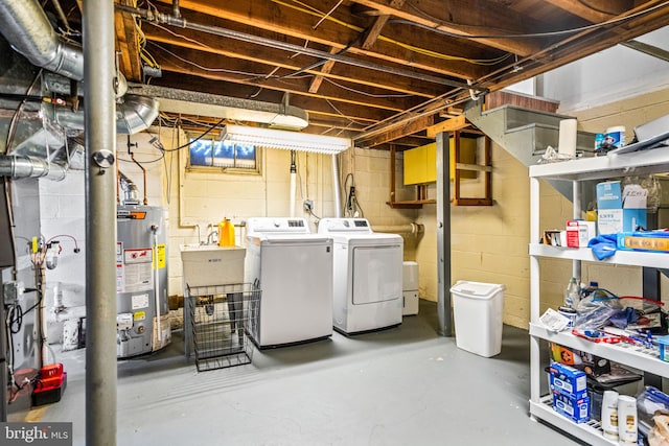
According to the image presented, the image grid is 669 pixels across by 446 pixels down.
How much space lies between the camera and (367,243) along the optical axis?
357 cm

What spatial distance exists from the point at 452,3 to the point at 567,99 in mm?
1957

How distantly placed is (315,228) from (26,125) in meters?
3.10

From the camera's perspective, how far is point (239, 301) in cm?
327

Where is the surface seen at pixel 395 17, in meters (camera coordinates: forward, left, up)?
(2.06, -0.37, 1.26)

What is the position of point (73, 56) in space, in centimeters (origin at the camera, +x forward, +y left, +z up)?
(169, 130, 83)

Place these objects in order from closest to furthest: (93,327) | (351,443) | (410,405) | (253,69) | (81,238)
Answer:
1. (93,327)
2. (351,443)
3. (410,405)
4. (253,69)
5. (81,238)

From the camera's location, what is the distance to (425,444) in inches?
71.8

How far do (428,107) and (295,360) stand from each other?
108 inches

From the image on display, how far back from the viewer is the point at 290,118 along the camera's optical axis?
120 inches

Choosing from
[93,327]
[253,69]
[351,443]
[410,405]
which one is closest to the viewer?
[93,327]

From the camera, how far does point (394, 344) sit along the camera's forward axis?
3305 mm

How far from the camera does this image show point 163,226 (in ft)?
10.5

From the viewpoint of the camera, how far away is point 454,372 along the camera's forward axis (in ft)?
8.81

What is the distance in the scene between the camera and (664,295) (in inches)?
103

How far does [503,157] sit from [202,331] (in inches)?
150

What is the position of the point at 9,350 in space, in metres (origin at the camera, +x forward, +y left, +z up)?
(1.98, 1.90, -0.75)

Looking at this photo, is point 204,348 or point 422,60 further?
point 204,348

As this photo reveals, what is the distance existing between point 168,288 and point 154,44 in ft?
7.83

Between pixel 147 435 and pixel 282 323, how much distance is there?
1440 mm

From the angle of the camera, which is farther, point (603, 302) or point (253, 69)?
point (253, 69)

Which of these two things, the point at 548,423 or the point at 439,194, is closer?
the point at 548,423

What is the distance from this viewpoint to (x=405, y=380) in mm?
2547
